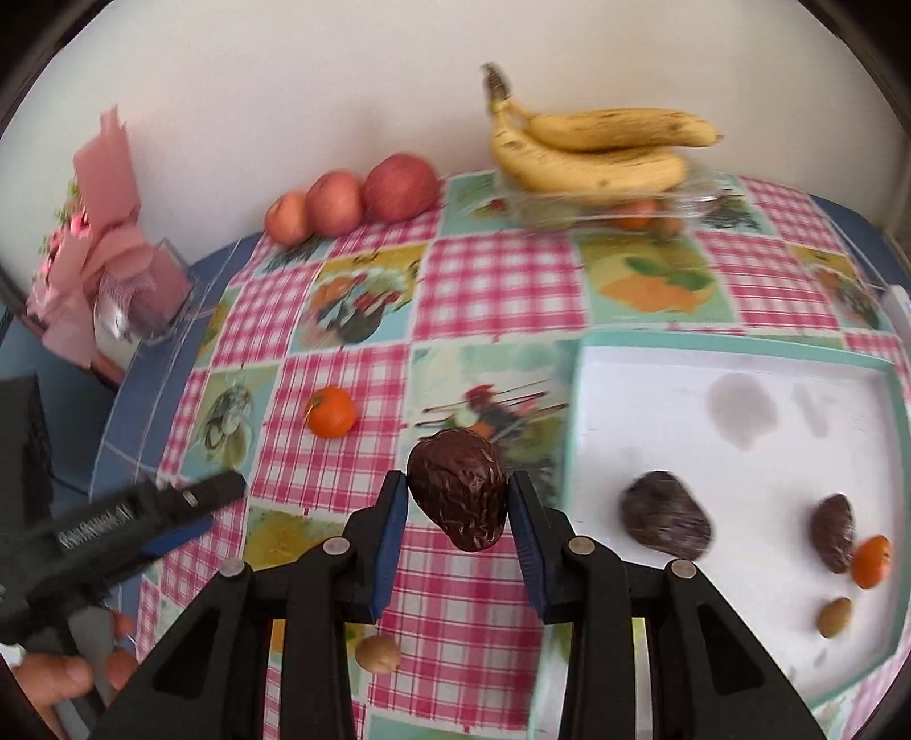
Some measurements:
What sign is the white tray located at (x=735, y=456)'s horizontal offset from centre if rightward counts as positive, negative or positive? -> positive
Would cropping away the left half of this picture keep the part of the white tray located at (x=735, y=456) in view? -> yes
